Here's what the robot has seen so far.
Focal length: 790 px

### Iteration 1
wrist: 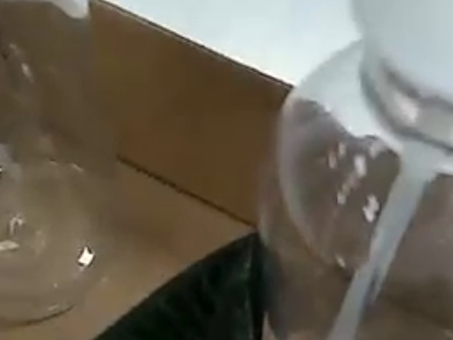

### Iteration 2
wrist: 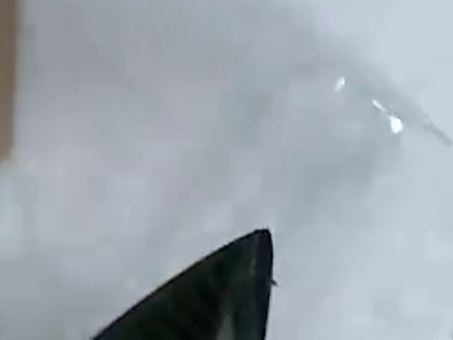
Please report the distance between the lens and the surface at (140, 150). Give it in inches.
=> Its depth is about 7.7 in.
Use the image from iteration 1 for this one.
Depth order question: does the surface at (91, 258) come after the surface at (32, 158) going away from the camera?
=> Yes
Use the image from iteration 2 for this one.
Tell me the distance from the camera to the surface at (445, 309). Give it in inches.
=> Roughly 7.5 in.
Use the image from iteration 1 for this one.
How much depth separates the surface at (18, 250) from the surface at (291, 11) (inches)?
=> The gap is 2.6 in.
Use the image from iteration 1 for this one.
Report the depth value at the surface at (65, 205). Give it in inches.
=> It's about 6.2 in away.
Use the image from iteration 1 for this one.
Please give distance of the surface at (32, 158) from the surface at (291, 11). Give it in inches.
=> approx 4.2 in
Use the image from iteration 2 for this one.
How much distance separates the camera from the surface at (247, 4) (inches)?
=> Somewhere near 7.3 in.
